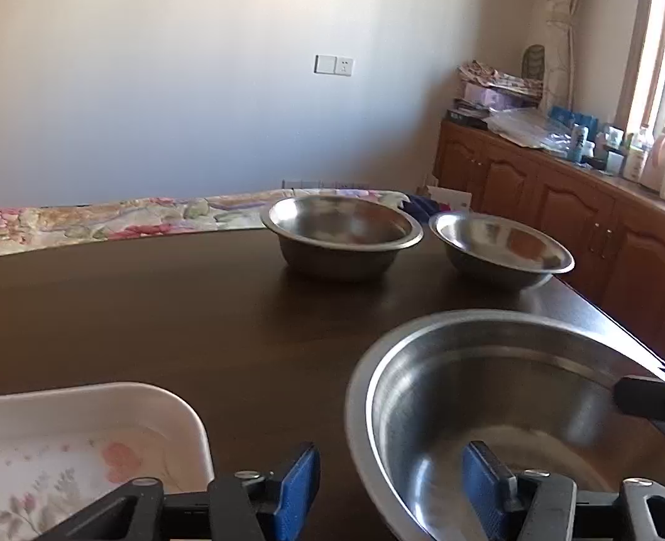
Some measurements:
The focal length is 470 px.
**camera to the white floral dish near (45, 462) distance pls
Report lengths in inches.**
~6.5 inches

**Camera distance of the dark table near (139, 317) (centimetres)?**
~30.0 centimetres

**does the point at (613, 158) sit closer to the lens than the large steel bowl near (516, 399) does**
No

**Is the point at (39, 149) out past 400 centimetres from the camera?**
No

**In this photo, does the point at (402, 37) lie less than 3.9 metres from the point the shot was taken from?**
Yes

